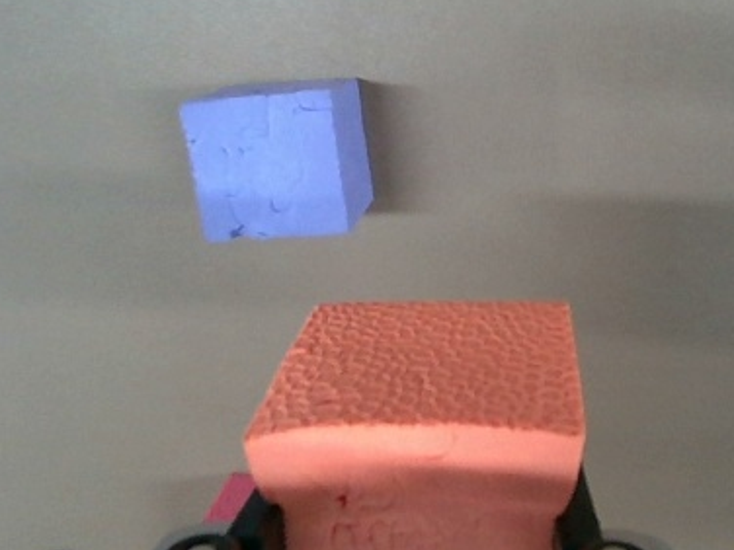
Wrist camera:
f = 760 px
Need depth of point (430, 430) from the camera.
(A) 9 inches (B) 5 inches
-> B
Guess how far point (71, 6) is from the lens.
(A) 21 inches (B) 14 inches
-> B
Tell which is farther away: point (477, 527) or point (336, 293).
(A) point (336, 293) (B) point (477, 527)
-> A
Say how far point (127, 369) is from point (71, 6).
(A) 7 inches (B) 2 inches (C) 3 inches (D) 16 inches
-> A
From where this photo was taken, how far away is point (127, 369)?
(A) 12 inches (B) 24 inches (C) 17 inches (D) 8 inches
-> C
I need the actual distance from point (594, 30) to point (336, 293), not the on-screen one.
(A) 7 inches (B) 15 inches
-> A
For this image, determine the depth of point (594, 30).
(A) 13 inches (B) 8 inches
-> A
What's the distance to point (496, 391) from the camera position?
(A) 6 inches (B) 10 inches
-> A
